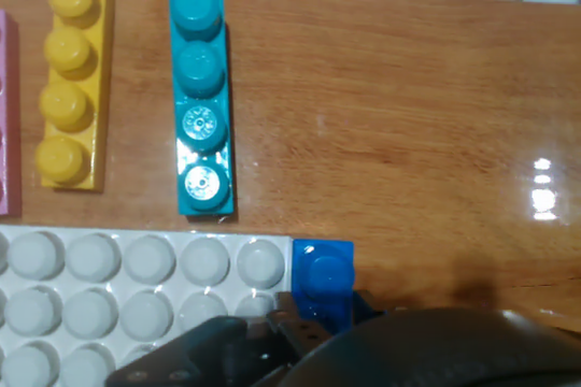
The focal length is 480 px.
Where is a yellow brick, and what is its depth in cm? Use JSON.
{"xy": [70, 165], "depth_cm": 27.2}
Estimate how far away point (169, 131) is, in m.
0.312
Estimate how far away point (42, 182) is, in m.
0.290
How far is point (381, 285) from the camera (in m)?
0.305
